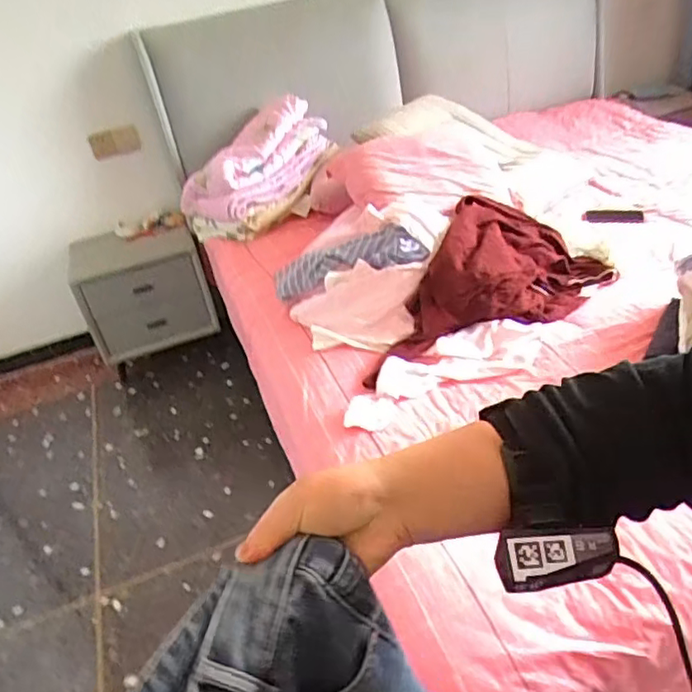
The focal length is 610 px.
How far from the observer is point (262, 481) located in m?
1.743

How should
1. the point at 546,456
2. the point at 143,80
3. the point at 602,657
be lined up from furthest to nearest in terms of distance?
the point at 143,80 → the point at 602,657 → the point at 546,456

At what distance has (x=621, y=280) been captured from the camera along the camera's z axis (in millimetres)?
1344

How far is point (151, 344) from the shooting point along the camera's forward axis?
6.931 ft

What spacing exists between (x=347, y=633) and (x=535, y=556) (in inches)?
5.07

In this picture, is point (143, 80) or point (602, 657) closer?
point (602, 657)

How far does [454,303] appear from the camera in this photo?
4.126 feet

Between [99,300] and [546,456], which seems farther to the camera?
[99,300]

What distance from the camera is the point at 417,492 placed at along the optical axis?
387 mm

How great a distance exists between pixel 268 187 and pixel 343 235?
1.372 feet

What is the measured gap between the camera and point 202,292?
2.052 m

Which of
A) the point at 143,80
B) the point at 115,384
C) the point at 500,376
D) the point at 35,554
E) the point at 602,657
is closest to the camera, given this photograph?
the point at 602,657

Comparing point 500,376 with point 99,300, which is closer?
point 500,376

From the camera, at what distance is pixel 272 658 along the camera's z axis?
1.175 ft

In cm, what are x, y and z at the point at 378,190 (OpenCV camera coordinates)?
(8.2, -39.1, 153.7)

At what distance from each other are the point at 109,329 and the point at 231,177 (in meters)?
0.722

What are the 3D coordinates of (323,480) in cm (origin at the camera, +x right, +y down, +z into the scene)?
(-1.5, 8.6, 39.1)

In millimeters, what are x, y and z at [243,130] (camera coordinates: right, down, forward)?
(-325, -682, 1931)

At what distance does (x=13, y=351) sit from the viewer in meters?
2.312

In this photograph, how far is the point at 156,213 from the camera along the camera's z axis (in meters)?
2.167

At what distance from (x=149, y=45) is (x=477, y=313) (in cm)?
130.2

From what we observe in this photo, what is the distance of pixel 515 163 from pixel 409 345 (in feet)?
2.865

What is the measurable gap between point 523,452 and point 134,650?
1.302m
